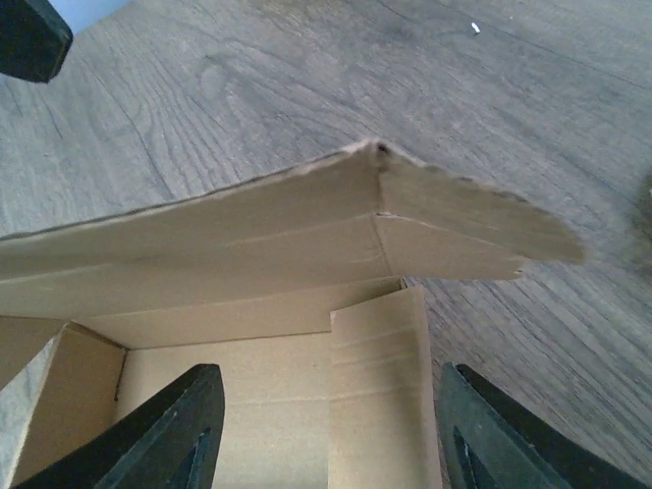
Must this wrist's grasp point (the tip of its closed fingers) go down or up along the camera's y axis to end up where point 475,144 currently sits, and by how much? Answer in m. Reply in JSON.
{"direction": "up", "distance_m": 0.102}

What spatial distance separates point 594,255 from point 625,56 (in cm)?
16.5

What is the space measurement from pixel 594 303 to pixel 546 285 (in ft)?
0.076

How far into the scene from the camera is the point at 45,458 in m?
0.187

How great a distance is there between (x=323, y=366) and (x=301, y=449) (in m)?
0.043

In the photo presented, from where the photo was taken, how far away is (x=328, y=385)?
211 millimetres

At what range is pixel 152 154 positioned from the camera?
341 mm

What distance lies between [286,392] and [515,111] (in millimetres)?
239

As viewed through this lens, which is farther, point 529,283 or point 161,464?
point 529,283

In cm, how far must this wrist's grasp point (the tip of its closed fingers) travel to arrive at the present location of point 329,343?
12.9

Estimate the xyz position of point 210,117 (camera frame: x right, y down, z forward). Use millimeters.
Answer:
(-100, -111, 348)

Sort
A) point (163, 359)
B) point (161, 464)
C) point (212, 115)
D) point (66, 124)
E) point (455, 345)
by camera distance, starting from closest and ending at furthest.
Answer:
point (161, 464)
point (455, 345)
point (163, 359)
point (212, 115)
point (66, 124)

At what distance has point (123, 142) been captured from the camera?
14.17 inches

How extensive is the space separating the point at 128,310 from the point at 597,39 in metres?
0.362

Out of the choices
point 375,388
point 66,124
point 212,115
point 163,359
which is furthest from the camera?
point 66,124

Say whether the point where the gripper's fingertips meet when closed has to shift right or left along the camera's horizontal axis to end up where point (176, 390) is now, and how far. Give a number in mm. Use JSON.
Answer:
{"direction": "left", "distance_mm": 30}

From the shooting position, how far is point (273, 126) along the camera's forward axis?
32.3cm

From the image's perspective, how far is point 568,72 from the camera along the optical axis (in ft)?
0.920

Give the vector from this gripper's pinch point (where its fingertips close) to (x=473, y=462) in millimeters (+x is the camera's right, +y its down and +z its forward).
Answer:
(28, 9, -16)

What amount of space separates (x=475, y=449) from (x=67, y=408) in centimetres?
21.0

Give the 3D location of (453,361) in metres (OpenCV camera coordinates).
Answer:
(0.067, 0.060, 0.203)

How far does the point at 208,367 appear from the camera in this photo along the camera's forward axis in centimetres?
8.9

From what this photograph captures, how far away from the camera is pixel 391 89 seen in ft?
1.029

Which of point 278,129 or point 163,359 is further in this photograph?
point 278,129

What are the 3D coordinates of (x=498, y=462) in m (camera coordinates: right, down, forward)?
(0.027, 0.034, 0.062)

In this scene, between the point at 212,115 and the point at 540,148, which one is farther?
the point at 212,115

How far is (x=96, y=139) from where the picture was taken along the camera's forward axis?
0.372 meters
